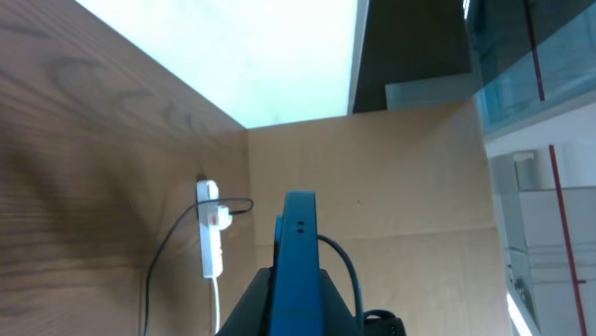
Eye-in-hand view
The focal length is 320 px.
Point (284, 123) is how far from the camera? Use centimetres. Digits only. 111.4
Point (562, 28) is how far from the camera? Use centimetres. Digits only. 270.9
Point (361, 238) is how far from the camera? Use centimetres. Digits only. 102.9
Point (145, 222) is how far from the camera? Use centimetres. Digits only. 49.3
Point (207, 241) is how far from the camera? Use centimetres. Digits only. 67.4
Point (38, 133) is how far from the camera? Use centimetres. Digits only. 32.7
